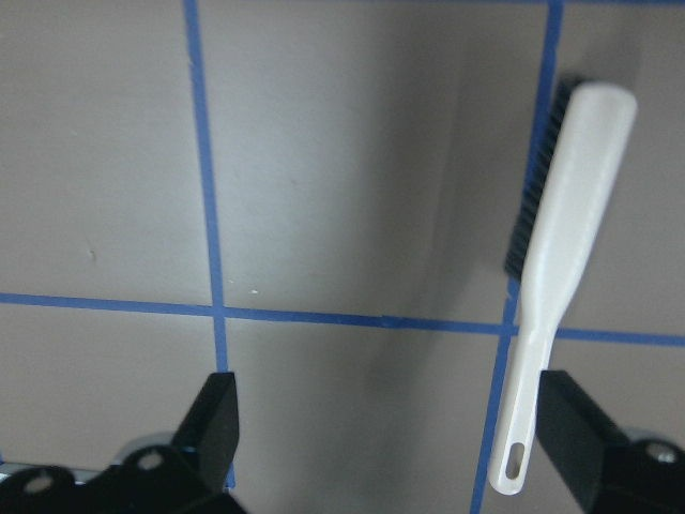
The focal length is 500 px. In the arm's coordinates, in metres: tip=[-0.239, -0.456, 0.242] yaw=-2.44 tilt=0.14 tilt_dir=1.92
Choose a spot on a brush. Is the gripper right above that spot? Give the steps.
Brush: pixel (591, 120)
Where the gripper would land: (387, 205)
Error right in the picture ≈ 0.119 m
Error up in the picture ≈ 0.065 m
Picture right, in the arm's axes = (cos(yaw), sin(yaw)) = (cos(-2.44), sin(-2.44)) = (-0.764, -0.645)
Picture up, in the arm's axes = (-sin(yaw), cos(yaw)) = (0.645, -0.764)
Move = error right × picture right + error up × picture up = 0.119 × (-0.764, -0.645) + 0.065 × (0.645, -0.764) = (-0.049, -0.126) m
Goal = tip + move = (-0.239, -0.456) + (-0.049, -0.126) = (-0.288, -0.582) m
Distance to move = √((-0.049)² + (-0.126)²) = 0.135 m
Lined up (within 0.02 m)? 0.135 ≥ 0.02, so no
